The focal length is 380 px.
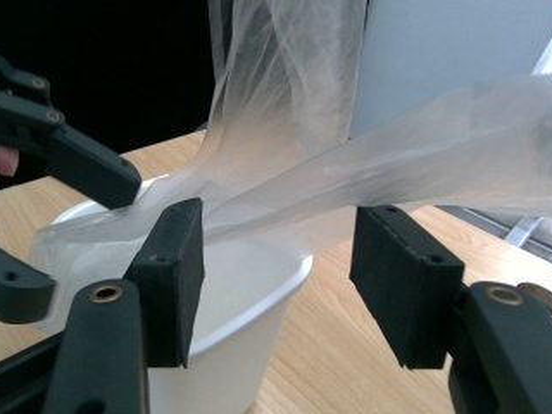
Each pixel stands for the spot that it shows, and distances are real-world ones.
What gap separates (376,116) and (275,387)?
5.936ft

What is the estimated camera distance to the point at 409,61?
174.3 centimetres

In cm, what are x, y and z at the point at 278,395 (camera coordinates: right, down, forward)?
(0.1, 15.3, 30.4)

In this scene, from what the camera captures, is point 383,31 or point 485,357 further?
point 383,31

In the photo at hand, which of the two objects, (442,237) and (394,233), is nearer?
(394,233)

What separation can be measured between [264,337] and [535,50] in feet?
5.71

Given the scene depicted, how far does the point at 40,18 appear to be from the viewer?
914 millimetres

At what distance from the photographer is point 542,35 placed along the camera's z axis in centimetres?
145.9

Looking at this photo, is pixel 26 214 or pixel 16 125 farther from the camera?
pixel 26 214

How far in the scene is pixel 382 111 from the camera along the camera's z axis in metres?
1.91

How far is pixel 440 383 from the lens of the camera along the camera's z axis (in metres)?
0.34

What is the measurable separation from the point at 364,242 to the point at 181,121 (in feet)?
4.86

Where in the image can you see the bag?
(399, 164)

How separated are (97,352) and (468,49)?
187.3 cm

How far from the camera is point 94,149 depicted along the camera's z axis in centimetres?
14.9

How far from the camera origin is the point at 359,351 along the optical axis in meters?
0.35

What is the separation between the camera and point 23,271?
106 millimetres

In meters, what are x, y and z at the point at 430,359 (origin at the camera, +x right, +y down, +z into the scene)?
(0.031, 0.031, 0.077)
